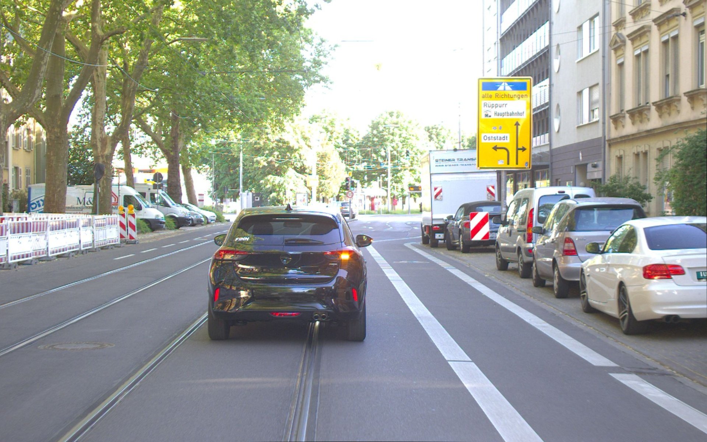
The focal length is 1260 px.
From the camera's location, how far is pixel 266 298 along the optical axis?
40.3ft

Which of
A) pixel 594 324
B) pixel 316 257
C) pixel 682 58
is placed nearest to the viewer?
pixel 316 257

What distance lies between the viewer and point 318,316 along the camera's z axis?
12692 mm

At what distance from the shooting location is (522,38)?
78784mm

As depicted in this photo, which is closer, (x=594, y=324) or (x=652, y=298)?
(x=652, y=298)

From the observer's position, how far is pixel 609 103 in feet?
162

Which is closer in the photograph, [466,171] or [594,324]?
[594,324]

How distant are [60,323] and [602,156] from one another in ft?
125

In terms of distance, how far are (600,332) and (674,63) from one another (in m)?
26.2

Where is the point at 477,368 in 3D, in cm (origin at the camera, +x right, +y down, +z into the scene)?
(117, 140, 1170)

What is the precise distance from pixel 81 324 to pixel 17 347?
7.53ft

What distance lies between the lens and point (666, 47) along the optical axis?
1607 inches

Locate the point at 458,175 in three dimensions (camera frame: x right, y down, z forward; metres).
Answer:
(3.45, -1.31, 40.56)

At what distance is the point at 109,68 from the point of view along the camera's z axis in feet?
199

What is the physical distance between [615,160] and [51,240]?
77.4 feet

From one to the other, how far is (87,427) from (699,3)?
31.3 metres

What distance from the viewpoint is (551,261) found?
72.2 ft

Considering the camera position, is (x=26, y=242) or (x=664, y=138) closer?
(x=26, y=242)

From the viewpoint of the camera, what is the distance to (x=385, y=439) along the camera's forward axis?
804 cm

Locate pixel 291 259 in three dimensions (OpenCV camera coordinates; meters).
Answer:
(-0.60, 0.43, 12.70)

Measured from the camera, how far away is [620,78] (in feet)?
156

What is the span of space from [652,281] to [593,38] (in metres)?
40.5

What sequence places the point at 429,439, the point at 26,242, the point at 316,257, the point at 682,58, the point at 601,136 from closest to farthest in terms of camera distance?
the point at 429,439 < the point at 316,257 < the point at 26,242 < the point at 682,58 < the point at 601,136
